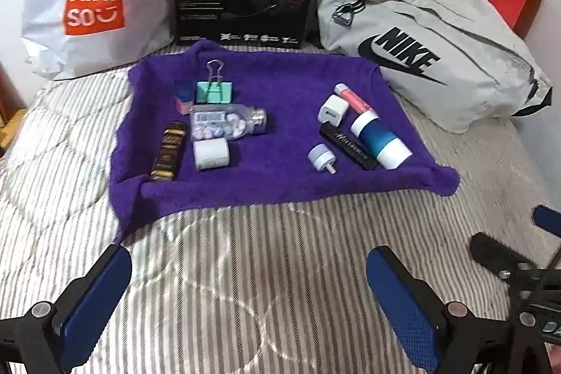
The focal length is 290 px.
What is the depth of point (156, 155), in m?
0.296
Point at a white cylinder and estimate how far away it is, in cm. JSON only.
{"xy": [210, 154], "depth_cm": 27.7}
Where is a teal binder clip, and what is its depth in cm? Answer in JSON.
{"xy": [213, 90], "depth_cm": 34.4}
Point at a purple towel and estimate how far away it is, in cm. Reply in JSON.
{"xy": [283, 178], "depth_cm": 25.7}
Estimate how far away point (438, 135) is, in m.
0.367
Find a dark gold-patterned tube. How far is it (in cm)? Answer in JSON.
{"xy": [168, 148], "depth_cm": 29.5}
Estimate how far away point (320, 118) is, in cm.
34.5
